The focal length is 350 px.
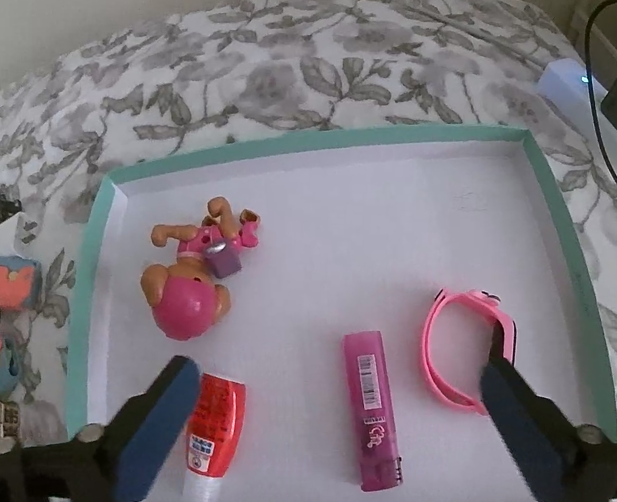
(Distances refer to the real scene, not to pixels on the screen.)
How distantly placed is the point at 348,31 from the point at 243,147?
19.0 centimetres

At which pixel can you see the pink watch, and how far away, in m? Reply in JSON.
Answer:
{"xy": [463, 350], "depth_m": 0.168}

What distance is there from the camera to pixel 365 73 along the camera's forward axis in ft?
0.860

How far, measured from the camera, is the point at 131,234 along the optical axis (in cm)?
22.3

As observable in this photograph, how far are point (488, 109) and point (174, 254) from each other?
0.835ft

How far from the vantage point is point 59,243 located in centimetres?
23.4

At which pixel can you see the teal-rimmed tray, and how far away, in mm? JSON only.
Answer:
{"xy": [564, 223], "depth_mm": 167}

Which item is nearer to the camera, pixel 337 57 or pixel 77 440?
pixel 77 440

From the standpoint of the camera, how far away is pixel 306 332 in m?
0.183

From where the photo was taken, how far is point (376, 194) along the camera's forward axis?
0.213m

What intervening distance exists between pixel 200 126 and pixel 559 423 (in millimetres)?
280

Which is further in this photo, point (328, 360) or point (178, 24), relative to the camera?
point (178, 24)

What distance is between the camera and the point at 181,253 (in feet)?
0.600

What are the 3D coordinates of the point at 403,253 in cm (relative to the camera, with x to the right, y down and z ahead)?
(5.3, 0.1, 19.5)

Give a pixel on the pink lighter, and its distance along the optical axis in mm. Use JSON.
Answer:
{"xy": [374, 413], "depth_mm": 151}

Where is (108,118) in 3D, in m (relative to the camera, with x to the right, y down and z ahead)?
(-0.194, -0.126, 0.282)

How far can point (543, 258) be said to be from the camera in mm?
182

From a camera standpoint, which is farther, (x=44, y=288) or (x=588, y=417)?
(x=44, y=288)

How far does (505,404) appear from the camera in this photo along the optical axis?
3.16 inches

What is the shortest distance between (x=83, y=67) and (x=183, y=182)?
316 mm

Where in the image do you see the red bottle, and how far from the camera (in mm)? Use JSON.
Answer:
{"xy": [210, 433], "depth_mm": 148}
